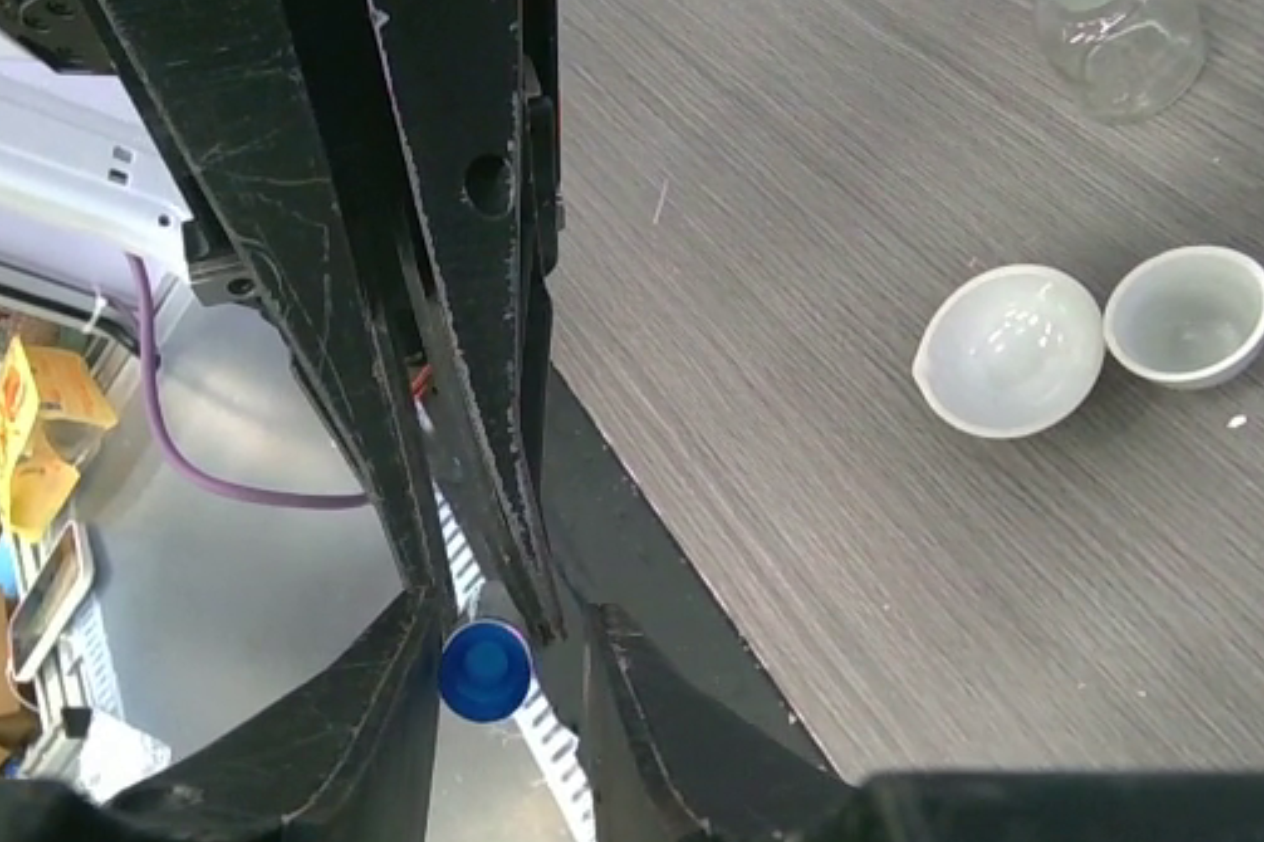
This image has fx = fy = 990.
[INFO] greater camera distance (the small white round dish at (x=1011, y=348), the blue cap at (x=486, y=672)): small white round dish
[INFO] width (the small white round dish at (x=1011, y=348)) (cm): 6.2
